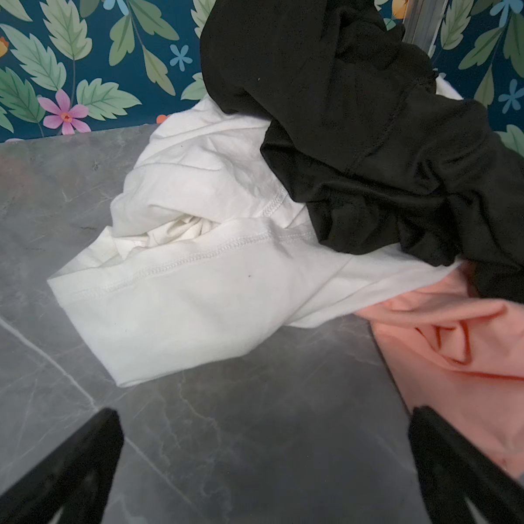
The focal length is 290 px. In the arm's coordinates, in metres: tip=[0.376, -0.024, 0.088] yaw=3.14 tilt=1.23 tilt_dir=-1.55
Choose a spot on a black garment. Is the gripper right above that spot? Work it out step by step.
Black garment: at (400, 168)
Where the gripper would land: (268, 468)
Error right in the image ~ 0.084 m
Error up in the image ~ 0.124 m
Image right, in the arm's axes = (cos(yaw), sin(yaw)) = (cos(3.14), sin(3.14)) = (-1.000, 0.002)
Image up, in the arm's axes = (-sin(yaw), cos(yaw)) = (-0.002, -1.000)
Move = error right * image right + error up * image up = 0.084 * (-1.000, 0.002) + 0.124 * (-0.002, -1.000) = (-0.084, -0.124) m
Goal = tip + move = (0.376, -0.024) + (-0.084, -0.124) = (0.292, -0.148) m
Distance to move = sqrt((-0.084)**2 + (-0.124)**2) = 0.150 m
Lined up (within 0.02 m)? 0.150 >= 0.02, so no
